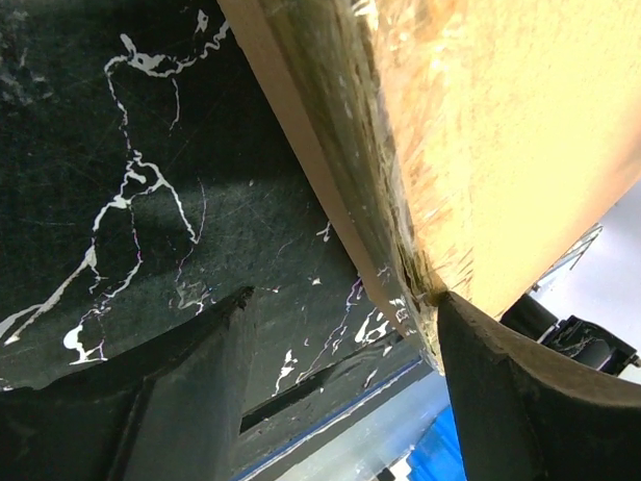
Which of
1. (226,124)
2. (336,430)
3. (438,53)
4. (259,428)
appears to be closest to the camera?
(438,53)

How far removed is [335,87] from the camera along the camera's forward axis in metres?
0.079

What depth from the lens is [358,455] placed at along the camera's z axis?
579 millimetres

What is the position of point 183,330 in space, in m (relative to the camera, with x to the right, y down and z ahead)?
(-0.032, 0.021, 0.107)

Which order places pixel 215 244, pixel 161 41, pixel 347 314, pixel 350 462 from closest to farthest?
pixel 161 41 < pixel 215 244 < pixel 347 314 < pixel 350 462

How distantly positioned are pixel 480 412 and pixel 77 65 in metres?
0.115

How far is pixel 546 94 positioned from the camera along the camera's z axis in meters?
0.112

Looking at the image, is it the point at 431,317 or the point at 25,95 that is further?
the point at 431,317

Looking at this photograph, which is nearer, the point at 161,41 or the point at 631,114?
the point at 161,41

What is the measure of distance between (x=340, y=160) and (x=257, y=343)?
0.471ft

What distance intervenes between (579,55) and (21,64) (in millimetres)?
127

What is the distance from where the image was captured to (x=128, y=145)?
0.379 ft

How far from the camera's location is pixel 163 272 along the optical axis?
15.1 cm

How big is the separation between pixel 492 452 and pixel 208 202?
0.344ft

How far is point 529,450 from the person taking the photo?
0.231ft

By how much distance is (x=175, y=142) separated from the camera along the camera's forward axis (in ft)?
0.404

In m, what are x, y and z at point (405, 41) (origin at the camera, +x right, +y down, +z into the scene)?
(0.014, -0.033, 0.073)

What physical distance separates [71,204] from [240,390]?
6.7 centimetres

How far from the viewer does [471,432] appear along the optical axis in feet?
0.343

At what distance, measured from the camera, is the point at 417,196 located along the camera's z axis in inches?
3.93

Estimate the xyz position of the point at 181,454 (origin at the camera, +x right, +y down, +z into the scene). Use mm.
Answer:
(-26, 41, 87)

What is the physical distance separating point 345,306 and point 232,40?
17.3cm

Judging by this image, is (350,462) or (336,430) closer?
(336,430)
